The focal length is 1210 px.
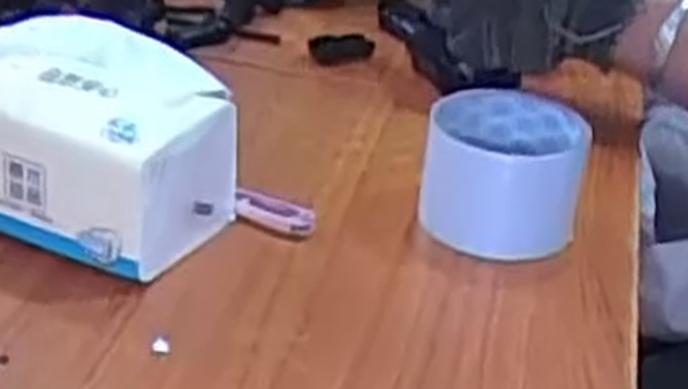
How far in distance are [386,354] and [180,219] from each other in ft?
0.404

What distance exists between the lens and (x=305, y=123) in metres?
0.766

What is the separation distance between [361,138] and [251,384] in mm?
251

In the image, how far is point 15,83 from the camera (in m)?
0.579

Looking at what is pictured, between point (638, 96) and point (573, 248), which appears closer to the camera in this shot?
point (573, 248)

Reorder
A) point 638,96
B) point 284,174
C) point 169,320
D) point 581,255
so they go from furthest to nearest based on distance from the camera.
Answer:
1. point 638,96
2. point 284,174
3. point 581,255
4. point 169,320

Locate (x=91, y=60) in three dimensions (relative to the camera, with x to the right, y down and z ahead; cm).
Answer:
(-12.4, -6.6, 59.3)

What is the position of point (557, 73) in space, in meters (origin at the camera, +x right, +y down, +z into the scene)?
(0.141, -0.080, 0.799)

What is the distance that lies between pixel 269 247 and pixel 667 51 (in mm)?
281

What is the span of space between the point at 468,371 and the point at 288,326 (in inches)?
3.34

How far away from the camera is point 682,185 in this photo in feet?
3.127

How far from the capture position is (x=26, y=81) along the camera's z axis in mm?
581

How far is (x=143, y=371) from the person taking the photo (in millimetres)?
529

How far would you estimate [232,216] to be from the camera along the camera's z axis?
626mm

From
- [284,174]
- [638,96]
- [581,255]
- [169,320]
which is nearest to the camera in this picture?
[169,320]

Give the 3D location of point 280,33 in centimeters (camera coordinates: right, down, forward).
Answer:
(-4.6, -11.6, 87.1)

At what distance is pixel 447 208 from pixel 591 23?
177mm

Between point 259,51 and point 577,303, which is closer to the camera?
point 577,303

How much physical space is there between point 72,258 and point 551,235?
0.245m

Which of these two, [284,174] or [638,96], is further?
[638,96]

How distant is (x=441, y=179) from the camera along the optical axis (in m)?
0.632

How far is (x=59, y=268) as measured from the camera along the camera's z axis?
0.584m

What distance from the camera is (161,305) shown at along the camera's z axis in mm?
562
